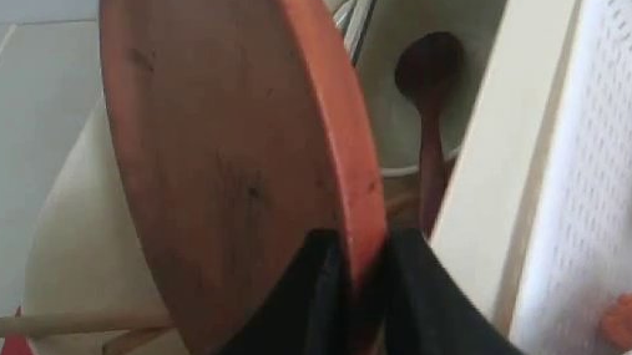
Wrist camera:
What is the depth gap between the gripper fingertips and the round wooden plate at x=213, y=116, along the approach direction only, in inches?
2.3 inches or so.
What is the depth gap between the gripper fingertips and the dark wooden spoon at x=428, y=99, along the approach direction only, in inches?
7.4 inches or so.
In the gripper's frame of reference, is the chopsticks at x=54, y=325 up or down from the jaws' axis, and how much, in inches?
In the gripper frame, the vertical correction needed to align with the chopsticks at x=54, y=325 is 3.2 inches down.
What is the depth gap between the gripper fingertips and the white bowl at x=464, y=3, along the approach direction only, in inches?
8.5 inches or so.
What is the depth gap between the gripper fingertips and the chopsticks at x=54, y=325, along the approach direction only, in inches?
3.4 inches or so.
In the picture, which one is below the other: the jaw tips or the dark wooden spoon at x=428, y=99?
The jaw tips appear below the dark wooden spoon at x=428, y=99 in the picture.
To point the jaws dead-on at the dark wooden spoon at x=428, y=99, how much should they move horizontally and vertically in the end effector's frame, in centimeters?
Move the gripper 3.4 centimeters right and 3.1 centimeters down.
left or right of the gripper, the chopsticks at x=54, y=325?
Going by the photo, left.
